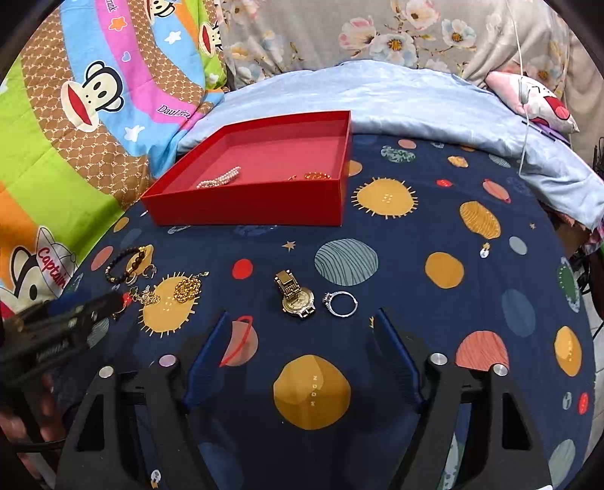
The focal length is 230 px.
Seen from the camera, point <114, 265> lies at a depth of 23.3 centimeters.
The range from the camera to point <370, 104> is 40.1 centimeters.
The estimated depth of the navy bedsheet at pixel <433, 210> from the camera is 20.9 centimeters.
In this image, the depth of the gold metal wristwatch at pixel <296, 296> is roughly 16.4 centimeters.
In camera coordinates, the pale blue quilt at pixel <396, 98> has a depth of 44.7 centimeters.
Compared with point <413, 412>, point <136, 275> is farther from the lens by 11.1 centimeters.
